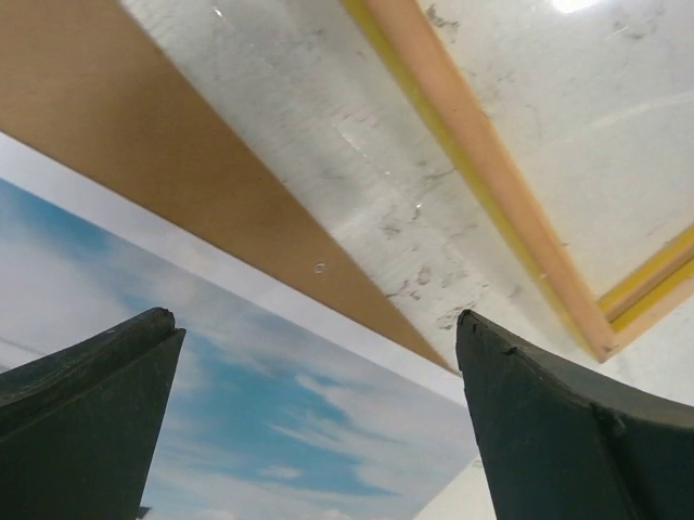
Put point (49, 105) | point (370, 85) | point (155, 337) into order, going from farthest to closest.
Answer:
point (370, 85) > point (49, 105) > point (155, 337)

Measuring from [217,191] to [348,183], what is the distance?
53 mm

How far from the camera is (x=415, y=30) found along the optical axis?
157 millimetres

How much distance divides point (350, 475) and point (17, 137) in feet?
0.759

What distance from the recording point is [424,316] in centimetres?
23.6

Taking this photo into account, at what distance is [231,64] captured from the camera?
16.3 cm

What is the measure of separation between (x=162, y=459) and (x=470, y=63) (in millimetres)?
227

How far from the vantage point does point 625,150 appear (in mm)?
226

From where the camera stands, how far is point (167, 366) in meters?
0.137

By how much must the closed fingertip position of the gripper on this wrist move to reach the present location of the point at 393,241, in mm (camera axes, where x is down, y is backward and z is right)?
(-27, -63, 31)

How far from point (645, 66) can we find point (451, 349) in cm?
15.8

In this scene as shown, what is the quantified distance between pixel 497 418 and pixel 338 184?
11.3 cm

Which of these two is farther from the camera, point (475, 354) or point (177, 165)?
point (177, 165)

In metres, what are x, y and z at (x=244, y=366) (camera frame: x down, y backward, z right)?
(0.049, -0.215, -0.047)

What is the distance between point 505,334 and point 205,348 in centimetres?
13.5

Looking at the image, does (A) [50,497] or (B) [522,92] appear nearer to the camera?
(A) [50,497]

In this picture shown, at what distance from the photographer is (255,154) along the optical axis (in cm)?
17.8

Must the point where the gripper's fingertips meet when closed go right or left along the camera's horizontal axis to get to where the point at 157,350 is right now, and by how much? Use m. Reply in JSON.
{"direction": "left", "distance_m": 0.043}

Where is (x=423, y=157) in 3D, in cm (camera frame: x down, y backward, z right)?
(-4.3, -19.8, 3.2)

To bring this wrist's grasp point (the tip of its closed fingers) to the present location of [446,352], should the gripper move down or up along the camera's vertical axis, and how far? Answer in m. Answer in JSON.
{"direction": "down", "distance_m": 0.030}

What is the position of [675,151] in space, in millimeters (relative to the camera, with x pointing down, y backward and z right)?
(-54, -235, 162)

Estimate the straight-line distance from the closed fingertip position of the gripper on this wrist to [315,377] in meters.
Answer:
0.089

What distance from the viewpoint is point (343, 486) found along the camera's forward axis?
0.891 feet

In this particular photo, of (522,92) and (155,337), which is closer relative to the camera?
(155,337)

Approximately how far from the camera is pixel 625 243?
25.3 cm

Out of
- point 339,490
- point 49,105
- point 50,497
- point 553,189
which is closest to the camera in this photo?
point 50,497

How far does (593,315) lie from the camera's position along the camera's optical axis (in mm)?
243
